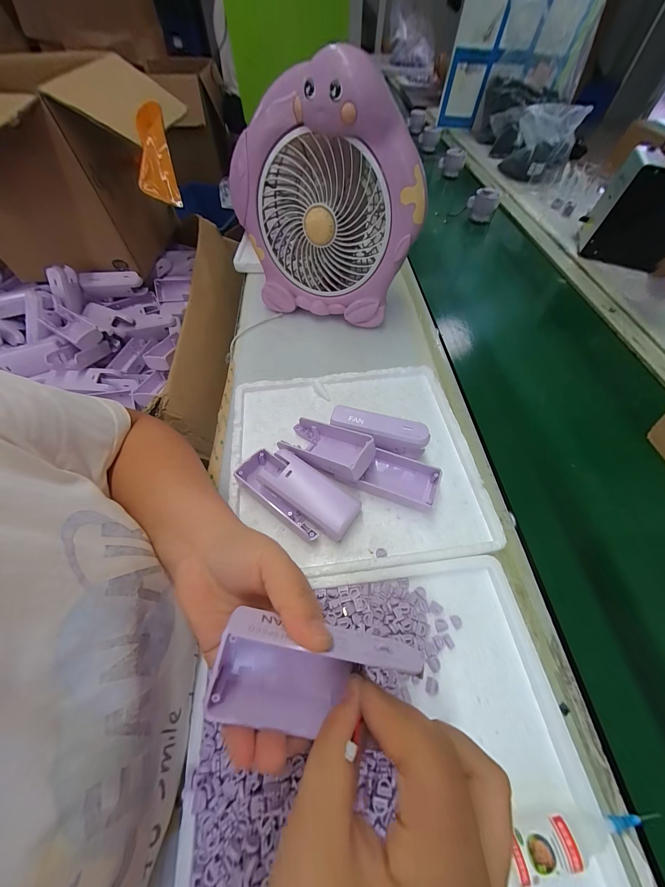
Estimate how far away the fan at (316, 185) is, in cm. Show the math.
Opposite edges: (351, 44), (353, 326)
Actual size ≈ 40.0 cm
Apparent size = sqrt((353 - 351)^2 + (326 - 44)^2) = 282 px
Focal length ≈ 290 px
Distance from the camera = focal length * actual size / apparent size = 290 * 40.0 / 282 = 41.1 cm
